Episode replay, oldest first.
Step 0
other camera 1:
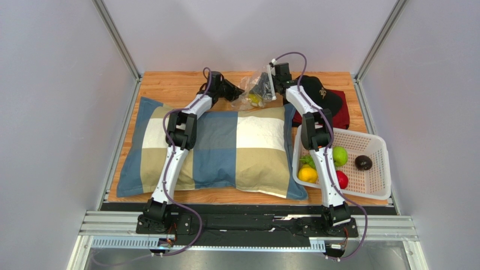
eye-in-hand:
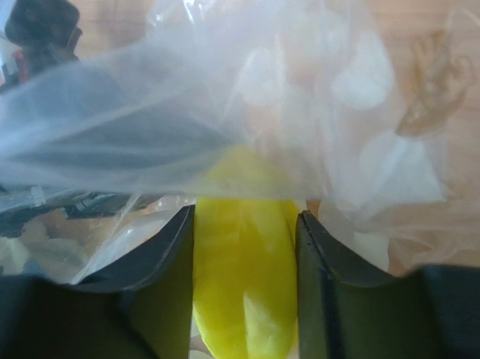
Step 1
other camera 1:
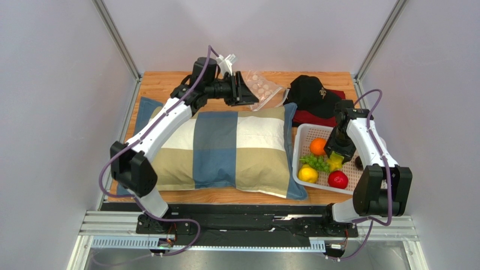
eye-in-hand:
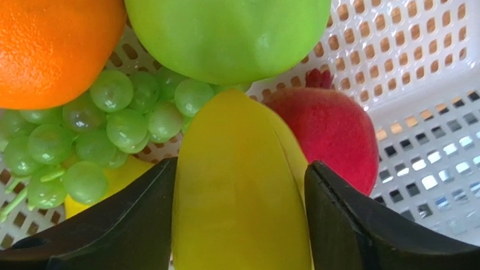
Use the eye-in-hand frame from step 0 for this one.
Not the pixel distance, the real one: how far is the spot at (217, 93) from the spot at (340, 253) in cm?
12.6 cm
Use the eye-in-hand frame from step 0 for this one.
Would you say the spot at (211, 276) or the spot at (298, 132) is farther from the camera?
The spot at (298, 132)
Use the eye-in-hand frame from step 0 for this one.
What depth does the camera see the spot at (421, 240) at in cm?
12.5 cm
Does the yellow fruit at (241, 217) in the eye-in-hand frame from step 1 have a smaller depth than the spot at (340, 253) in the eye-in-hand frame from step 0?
No
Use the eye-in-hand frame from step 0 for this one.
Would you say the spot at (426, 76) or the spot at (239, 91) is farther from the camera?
The spot at (239, 91)
